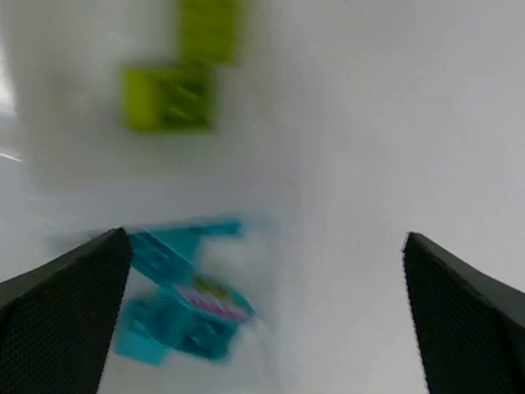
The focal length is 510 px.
1. Which way does the green legos at (183,18) travel if it's shoved outward, away from the photo's middle, right or left?
[1] left [2] right
1
2. Would a sideways shift to the camera's left take the gripper away from or toward the teal legos at (177,304)?
[1] toward [2] away from
1
3. Which sideways direction, right or left, would bring the gripper nearer to the teal legos at (177,304) as the camera sees it?
[1] left [2] right
1
4. Would nudging the green legos at (183,18) a little to the right in the camera's view make the gap between the green legos at (183,18) and the gripper smaller or larger?
[1] larger [2] smaller
2
